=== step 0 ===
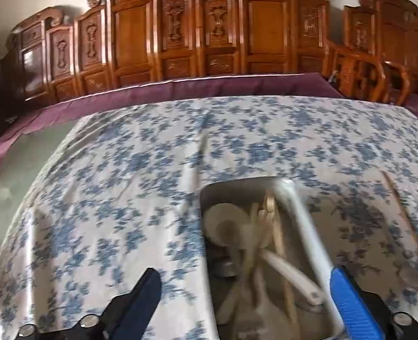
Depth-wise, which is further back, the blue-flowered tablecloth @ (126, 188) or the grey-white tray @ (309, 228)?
blue-flowered tablecloth
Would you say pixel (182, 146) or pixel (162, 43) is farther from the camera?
pixel (162, 43)
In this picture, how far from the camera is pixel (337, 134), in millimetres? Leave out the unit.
490
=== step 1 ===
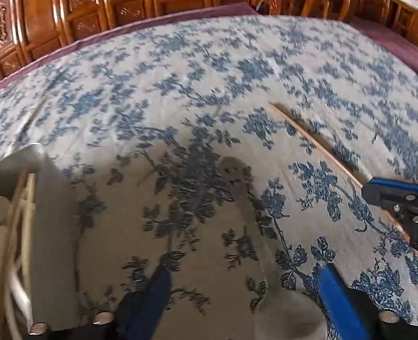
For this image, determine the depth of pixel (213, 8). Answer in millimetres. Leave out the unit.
936
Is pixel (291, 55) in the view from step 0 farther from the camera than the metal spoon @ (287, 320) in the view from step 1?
yes
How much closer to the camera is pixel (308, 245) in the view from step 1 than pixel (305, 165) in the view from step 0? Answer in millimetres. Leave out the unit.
256
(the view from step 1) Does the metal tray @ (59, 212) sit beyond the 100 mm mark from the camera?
yes
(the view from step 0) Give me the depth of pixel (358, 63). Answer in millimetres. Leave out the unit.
828
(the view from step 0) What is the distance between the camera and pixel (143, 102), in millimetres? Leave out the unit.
1011
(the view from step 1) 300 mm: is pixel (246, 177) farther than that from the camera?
no
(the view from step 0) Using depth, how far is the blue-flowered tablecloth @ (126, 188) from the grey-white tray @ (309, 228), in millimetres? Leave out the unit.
294
